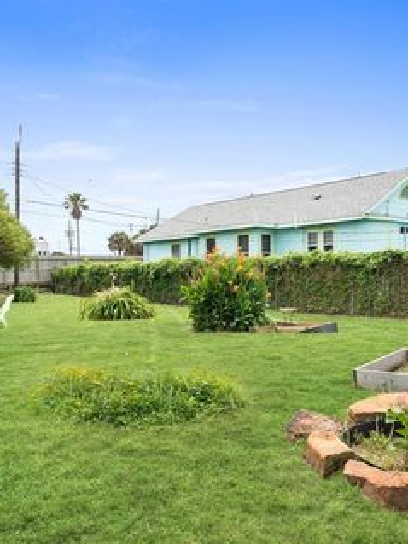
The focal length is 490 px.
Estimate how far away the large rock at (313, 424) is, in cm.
342.2
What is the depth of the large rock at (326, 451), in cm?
284.6
